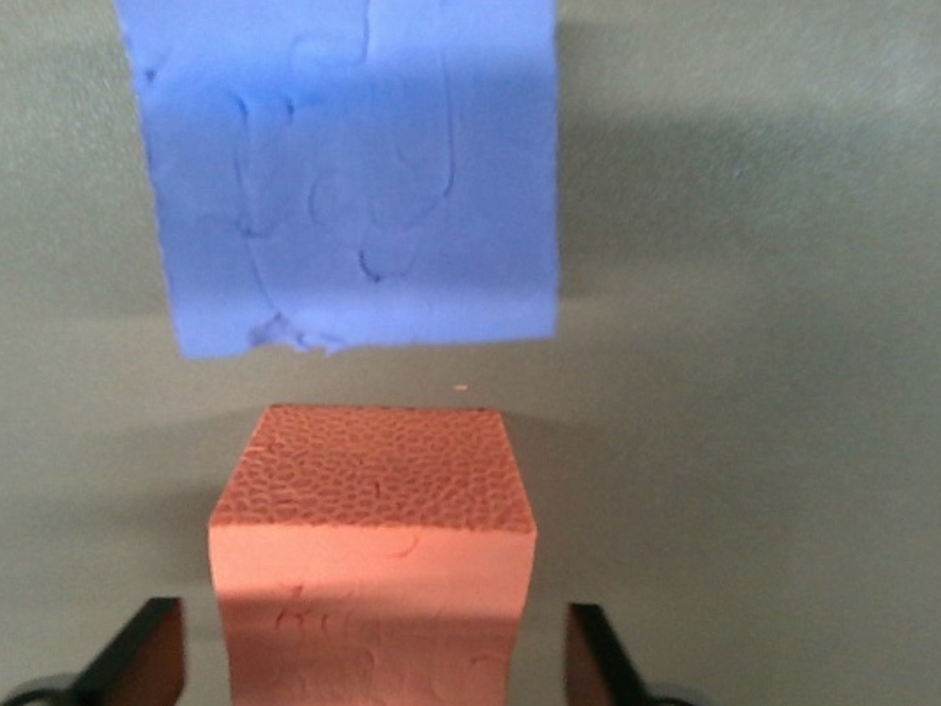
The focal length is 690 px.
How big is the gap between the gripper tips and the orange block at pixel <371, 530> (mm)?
57 millimeters in a straight line.
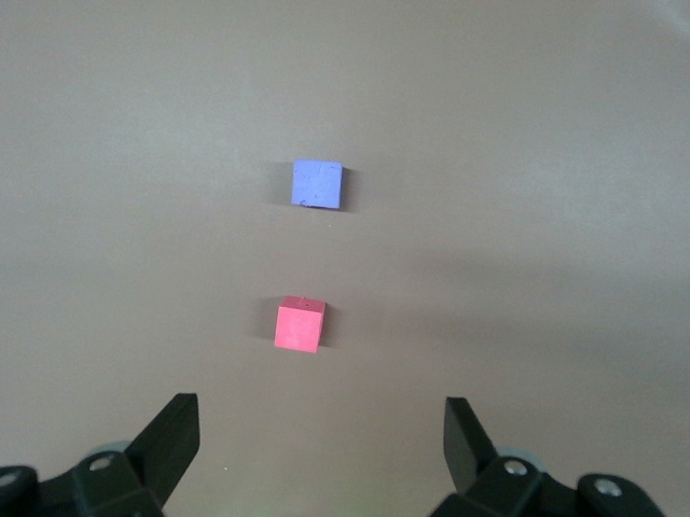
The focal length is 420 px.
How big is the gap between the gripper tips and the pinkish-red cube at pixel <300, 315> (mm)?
410 millimeters in a straight line.
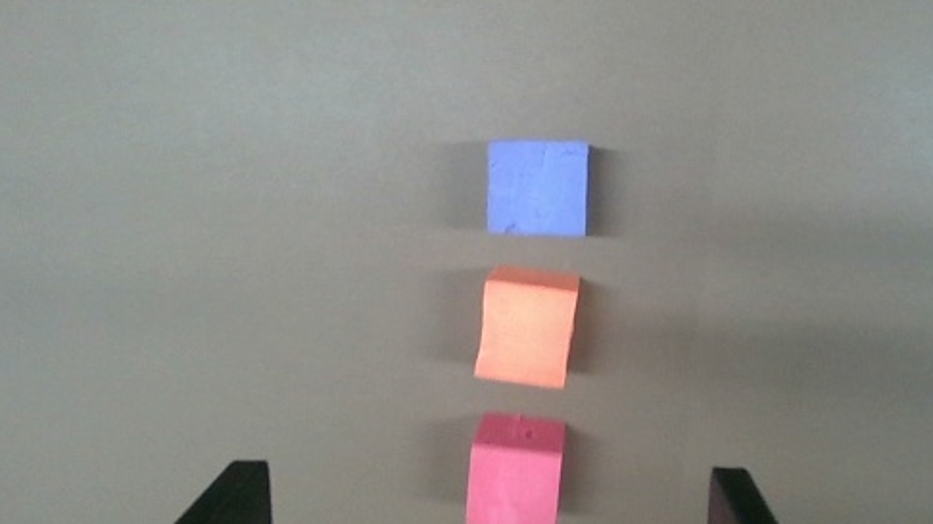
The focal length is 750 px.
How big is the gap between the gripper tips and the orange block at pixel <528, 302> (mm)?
307 millimeters in a straight line.
